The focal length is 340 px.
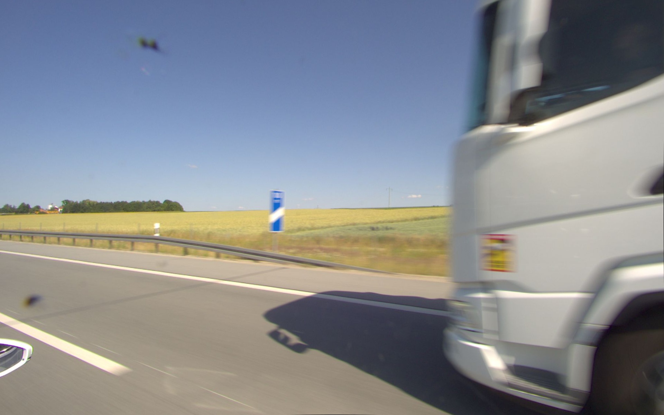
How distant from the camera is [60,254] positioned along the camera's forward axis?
14.3 m

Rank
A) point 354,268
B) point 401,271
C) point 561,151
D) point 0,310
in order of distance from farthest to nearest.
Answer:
point 401,271
point 354,268
point 0,310
point 561,151

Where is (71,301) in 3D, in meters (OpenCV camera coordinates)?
(-4.75, 1.53, 6.17)

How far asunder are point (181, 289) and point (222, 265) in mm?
3680

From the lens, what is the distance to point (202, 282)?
315 inches

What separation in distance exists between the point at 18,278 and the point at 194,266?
13.5 ft

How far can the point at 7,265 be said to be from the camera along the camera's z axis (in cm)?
1095

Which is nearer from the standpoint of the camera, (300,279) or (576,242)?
(576,242)

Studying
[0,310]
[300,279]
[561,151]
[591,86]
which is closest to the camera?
[591,86]

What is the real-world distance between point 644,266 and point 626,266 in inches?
4.1

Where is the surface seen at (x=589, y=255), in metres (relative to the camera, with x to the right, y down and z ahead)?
(1.61, 0.25, 2.13)

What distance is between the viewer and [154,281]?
8.10 meters

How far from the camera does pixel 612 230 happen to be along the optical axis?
2.03 metres

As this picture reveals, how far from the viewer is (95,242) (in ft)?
68.5

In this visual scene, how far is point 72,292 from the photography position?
22.9 feet

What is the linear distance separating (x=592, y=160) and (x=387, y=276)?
273 inches

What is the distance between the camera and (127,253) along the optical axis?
1435 cm

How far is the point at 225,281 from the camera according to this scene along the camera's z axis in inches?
317

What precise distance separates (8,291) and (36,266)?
421cm

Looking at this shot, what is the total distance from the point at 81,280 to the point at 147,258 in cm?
443

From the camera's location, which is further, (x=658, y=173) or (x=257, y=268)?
(x=257, y=268)

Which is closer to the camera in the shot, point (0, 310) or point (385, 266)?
point (0, 310)

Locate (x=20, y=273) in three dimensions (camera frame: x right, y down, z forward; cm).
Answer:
(-844, 155, 919)
